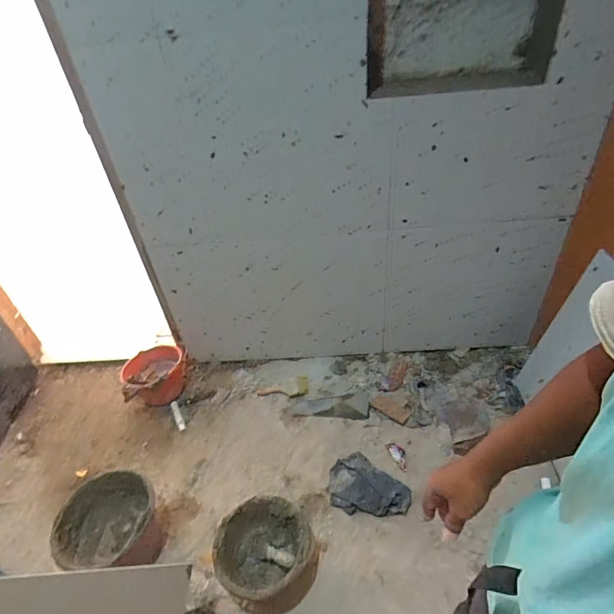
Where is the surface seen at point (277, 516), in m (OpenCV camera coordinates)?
(-0.084, 0.608, 1.196)

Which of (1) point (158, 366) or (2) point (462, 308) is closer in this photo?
(2) point (462, 308)

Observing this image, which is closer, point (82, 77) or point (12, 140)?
point (82, 77)

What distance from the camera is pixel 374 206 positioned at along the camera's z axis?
4.379ft

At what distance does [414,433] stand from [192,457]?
0.82 meters

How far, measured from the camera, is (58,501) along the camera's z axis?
147.9 centimetres

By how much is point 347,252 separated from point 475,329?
0.62 m

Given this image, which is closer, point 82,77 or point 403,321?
point 82,77

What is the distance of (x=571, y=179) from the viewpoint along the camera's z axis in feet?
4.01

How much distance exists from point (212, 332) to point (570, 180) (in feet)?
4.50

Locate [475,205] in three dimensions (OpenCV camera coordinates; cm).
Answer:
(52.5, -31.6, 128.2)

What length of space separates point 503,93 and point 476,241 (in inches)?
18.52

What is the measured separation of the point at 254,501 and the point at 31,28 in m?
1.47

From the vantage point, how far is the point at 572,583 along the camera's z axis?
272 millimetres

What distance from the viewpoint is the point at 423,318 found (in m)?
1.63

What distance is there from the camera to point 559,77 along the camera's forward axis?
3.224 ft

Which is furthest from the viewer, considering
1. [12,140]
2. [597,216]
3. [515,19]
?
[12,140]

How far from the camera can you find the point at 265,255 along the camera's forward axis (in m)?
1.49

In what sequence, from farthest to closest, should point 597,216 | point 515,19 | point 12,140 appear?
point 12,140 → point 597,216 → point 515,19

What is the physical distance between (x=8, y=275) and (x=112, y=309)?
1.430ft

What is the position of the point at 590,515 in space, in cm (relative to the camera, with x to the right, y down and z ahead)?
(18.1, 13.3, 26.3)

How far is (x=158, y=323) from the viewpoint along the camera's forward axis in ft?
6.62

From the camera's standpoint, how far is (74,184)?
159.7 cm
